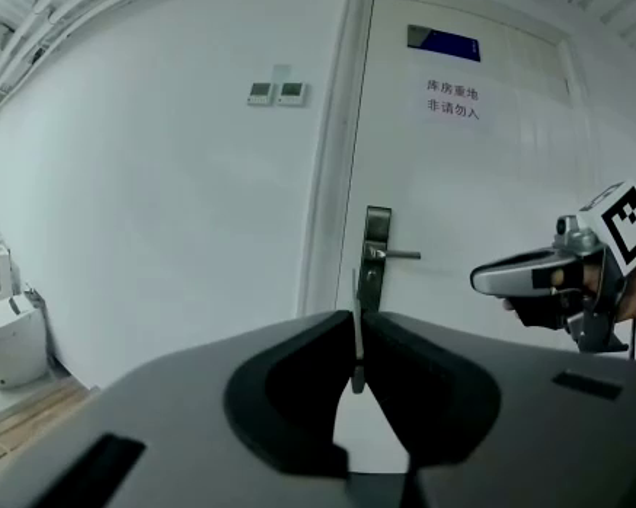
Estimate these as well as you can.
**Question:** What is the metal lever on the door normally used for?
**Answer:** Opening

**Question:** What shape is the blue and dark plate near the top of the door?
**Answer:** Rectangular

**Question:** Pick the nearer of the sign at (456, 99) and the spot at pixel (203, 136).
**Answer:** The sign at (456, 99)

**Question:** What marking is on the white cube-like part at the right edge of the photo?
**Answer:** A black-and-white square marker pattern

